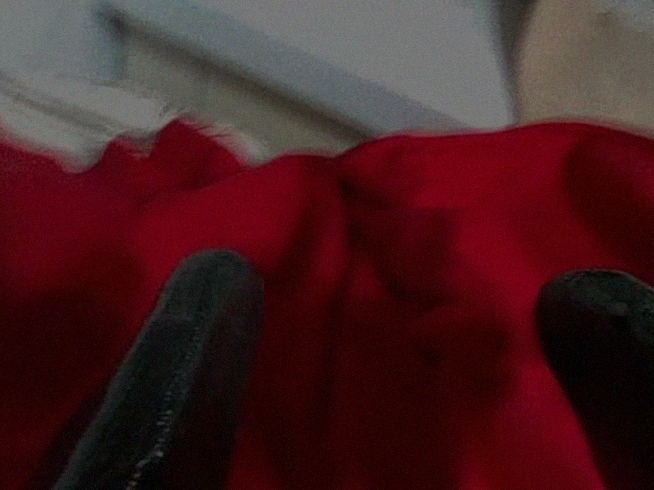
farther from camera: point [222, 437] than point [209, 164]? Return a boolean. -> False
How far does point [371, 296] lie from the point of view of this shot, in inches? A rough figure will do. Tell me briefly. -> 6 inches.
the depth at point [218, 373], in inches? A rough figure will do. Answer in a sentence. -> It's roughly 3 inches from the lens.
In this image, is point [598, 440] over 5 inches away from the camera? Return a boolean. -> False
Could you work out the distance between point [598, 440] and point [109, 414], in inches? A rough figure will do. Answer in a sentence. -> They're about 3 inches apart.
